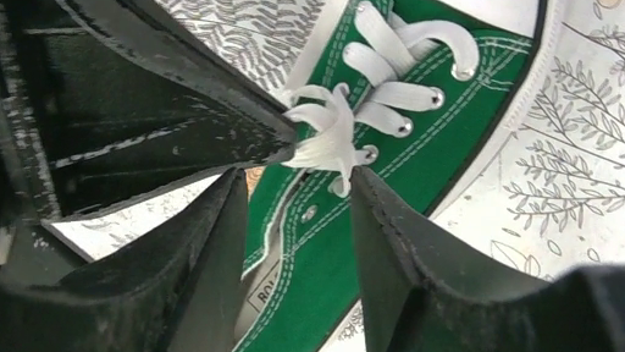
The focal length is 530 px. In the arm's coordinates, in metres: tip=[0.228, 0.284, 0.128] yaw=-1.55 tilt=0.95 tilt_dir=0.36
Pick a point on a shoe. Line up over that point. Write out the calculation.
Shoe: at (422, 65)
Where the gripper would land: (380, 157)
Offset right in the picture ≈ 0.019 m
Offset up in the picture ≈ 0.038 m
Picture right, in the arm's axes = (cos(yaw), sin(yaw)) = (cos(-1.55), sin(-1.55)) = (0.021, -1.000)
Picture up, in the arm's axes = (-sin(yaw), cos(yaw)) = (1.000, 0.021)
Move = offset right · picture right + offset up · picture up = 0.019 · (0.021, -1.000) + 0.038 · (1.000, 0.021) = (0.038, -0.018) m
Goal = tip + move = (0.228, 0.284) + (0.038, -0.018) = (0.266, 0.266) m
Length of the move = √(0.038² + (-0.018)²) = 0.042 m
Lined up to begin with (within 0.02 m)? 0.042 ≥ 0.02, so no
